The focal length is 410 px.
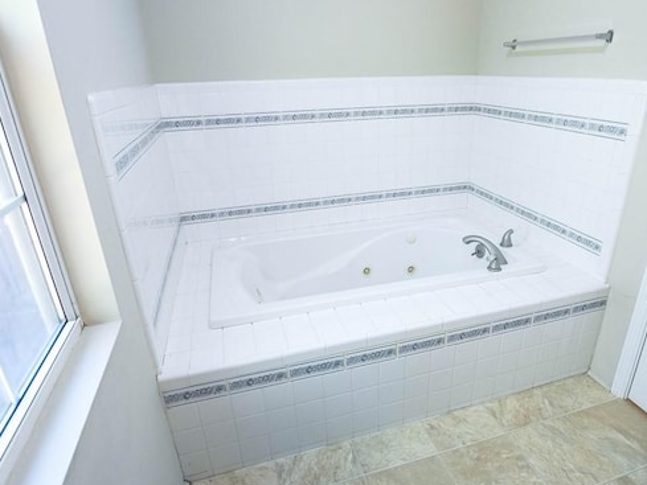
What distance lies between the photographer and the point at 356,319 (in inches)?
61.0

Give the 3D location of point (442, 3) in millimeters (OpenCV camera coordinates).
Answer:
(646, -1295, 2150)

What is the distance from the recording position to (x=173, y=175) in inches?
86.7

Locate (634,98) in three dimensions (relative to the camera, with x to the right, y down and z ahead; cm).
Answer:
(116, -54, 142)

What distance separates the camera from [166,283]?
173 centimetres

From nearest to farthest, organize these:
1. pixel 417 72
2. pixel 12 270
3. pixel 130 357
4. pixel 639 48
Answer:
pixel 12 270 < pixel 130 357 < pixel 639 48 < pixel 417 72

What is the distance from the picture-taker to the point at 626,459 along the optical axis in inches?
56.1

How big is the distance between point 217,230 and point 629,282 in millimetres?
2001

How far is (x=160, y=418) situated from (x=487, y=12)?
242 centimetres

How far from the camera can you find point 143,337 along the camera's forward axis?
1.24 m

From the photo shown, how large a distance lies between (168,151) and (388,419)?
5.39 feet

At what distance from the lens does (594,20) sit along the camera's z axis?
5.01 ft

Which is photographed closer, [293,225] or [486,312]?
[486,312]

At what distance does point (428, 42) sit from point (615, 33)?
0.98 metres

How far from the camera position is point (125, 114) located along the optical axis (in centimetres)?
134

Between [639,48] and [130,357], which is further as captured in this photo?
[639,48]

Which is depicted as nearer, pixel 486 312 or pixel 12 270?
pixel 12 270

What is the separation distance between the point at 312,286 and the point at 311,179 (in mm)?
608

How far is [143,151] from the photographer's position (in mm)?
1588

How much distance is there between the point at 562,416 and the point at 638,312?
1.72 feet

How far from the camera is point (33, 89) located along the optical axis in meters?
0.84

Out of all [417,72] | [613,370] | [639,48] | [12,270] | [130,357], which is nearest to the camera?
[12,270]

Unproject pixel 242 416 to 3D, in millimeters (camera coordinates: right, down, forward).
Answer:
(-271, 597, 1451)
